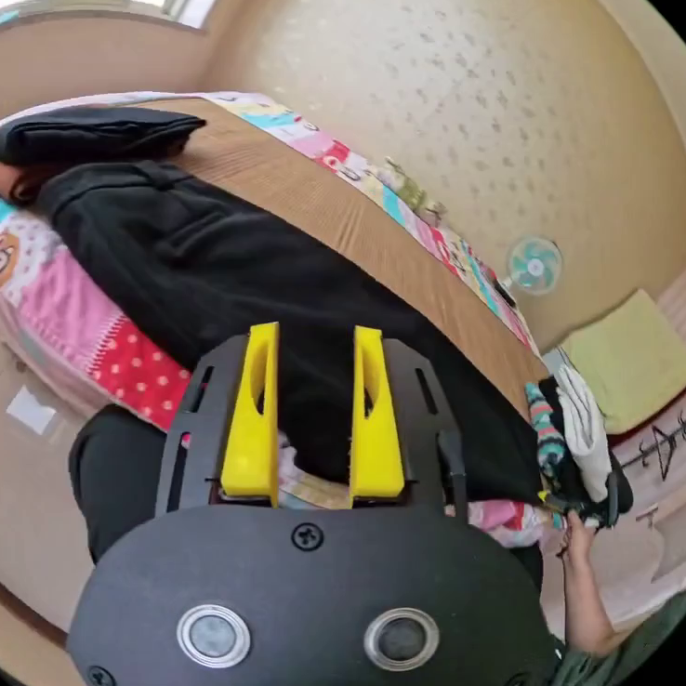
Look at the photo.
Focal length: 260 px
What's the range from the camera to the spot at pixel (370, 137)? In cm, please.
154.2 cm
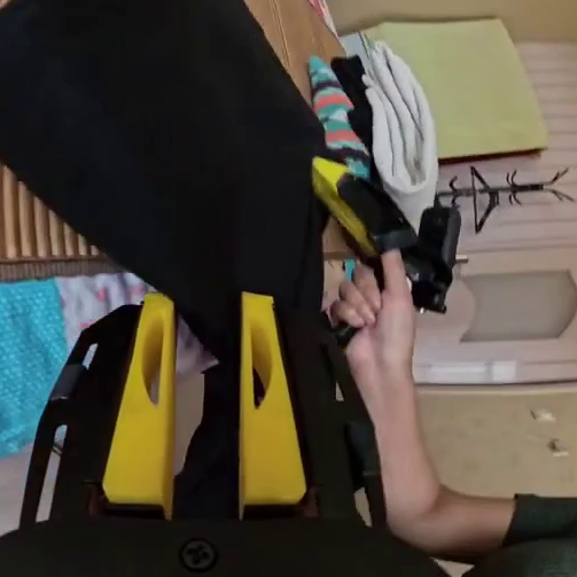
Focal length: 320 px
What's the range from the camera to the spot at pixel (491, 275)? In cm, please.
237.1 cm
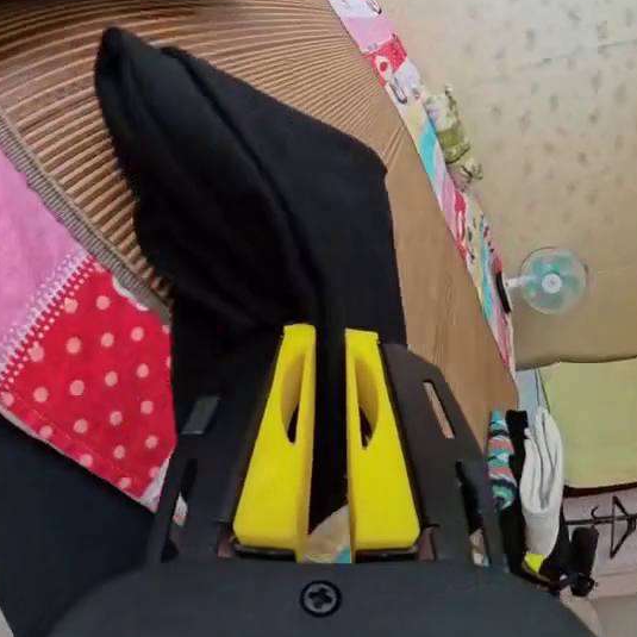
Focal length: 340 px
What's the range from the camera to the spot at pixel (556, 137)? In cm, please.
148.5 cm
